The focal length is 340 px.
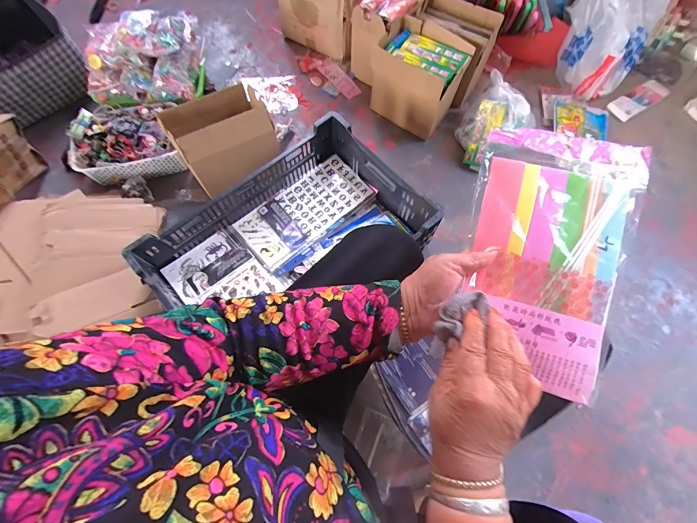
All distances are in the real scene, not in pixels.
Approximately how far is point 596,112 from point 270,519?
1436 mm

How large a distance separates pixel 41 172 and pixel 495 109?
136.7 centimetres

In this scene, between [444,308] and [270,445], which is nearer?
[270,445]

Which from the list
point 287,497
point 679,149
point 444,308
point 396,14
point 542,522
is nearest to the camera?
point 287,497

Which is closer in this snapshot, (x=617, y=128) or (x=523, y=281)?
(x=523, y=281)

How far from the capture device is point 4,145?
943mm

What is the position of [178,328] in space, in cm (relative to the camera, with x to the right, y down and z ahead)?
(-14.6, 5.7, 28.9)

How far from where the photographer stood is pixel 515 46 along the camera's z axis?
1.12 metres

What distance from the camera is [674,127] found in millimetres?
1085

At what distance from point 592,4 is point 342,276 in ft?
4.03

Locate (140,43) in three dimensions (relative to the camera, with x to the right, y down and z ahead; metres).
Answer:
(-0.557, -0.585, 0.898)

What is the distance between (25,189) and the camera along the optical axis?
94.0 centimetres

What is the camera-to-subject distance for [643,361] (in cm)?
81.8

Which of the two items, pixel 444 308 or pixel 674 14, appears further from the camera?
pixel 674 14

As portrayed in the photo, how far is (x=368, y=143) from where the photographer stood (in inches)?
41.13

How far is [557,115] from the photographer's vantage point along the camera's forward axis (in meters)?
1.07

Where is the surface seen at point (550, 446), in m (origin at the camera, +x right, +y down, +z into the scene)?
(0.447, 0.410, 0.743)

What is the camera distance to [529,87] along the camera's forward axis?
115.7cm

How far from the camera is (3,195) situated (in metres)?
0.89

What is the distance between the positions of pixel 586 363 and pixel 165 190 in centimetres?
107.1

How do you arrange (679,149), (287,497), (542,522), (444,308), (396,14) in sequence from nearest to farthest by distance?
(287,497), (444,308), (542,522), (396,14), (679,149)

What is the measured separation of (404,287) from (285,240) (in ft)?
1.86

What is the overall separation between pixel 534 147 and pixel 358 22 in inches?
33.91
